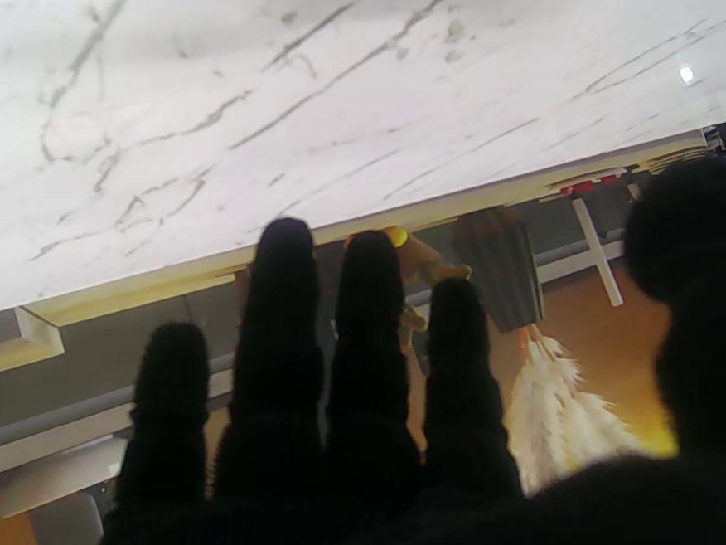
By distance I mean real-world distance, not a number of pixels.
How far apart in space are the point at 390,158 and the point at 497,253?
452 millimetres

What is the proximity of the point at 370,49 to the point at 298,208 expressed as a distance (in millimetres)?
157

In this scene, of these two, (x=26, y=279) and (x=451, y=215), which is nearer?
(x=26, y=279)

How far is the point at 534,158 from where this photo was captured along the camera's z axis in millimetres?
360

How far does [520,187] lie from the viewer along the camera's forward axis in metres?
0.687

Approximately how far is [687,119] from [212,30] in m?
0.392

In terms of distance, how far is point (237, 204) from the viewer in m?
0.274

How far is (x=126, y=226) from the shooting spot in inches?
10.07

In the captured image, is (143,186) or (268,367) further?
(143,186)

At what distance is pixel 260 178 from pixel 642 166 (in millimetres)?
776

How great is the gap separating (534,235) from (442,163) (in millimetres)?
468

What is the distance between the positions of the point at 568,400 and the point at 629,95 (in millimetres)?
509

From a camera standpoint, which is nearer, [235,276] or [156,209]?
[156,209]

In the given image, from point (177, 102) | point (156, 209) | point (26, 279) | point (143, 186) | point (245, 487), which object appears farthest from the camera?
point (26, 279)

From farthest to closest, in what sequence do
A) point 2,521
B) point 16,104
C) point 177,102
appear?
point 2,521, point 177,102, point 16,104

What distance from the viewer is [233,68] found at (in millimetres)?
155

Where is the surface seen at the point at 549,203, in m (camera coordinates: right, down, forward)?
(0.304, -0.112, 0.731)

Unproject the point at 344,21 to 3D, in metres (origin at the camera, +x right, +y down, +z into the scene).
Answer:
(-0.006, -0.081, 0.147)

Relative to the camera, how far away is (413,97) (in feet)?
0.686

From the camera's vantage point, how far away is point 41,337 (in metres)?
0.508

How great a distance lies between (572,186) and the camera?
0.738 m

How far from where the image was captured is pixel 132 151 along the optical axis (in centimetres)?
18.5

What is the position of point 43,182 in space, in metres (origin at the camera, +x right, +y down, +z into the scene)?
(-0.131, -0.037, 0.188)
